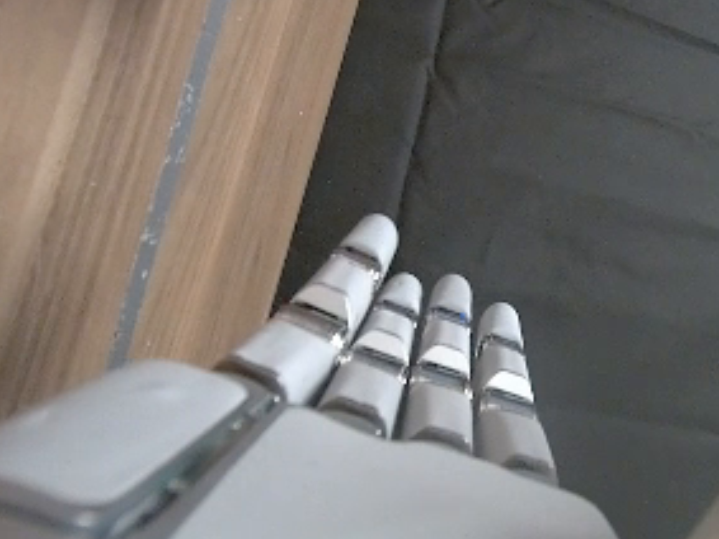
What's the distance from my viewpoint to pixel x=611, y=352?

53.7 centimeters

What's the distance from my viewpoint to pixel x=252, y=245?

46.1 centimeters

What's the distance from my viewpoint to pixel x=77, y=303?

26.2 centimeters

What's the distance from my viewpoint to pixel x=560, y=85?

55.2 centimeters

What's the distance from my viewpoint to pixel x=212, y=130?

33.9 centimeters

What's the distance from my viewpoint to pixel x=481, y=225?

55.4 centimeters

